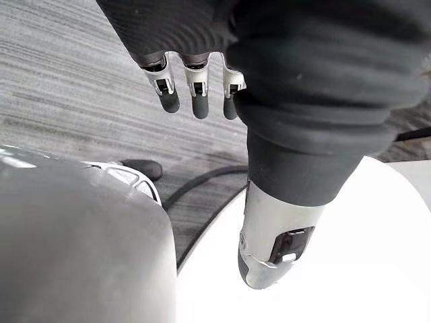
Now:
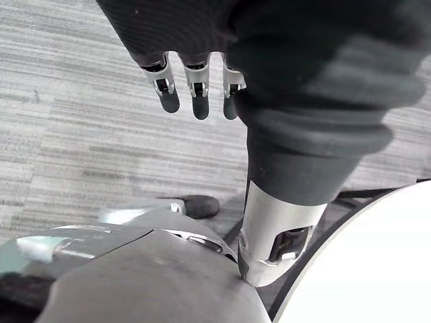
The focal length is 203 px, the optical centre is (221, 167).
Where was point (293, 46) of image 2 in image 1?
on the gripper
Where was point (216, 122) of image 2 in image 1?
hidden
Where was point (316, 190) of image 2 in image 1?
on the gripper
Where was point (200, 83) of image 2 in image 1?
on the gripper
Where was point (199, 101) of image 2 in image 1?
on the gripper
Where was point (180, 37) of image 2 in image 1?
on the gripper
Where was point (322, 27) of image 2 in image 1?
on the gripper
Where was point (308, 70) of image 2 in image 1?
on the gripper
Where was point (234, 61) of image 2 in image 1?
on the gripper
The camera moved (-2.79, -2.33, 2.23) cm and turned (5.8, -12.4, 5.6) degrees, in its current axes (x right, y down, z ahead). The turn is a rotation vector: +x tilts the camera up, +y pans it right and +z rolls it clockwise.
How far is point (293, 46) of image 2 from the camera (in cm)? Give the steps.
Match in image 1: it moves with the camera, so can't triangulate
Depth by eye: about 4.8 cm
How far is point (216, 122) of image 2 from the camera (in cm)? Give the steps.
Match in image 1: hidden, so can't triangulate
Depth by eye: about 56.7 cm
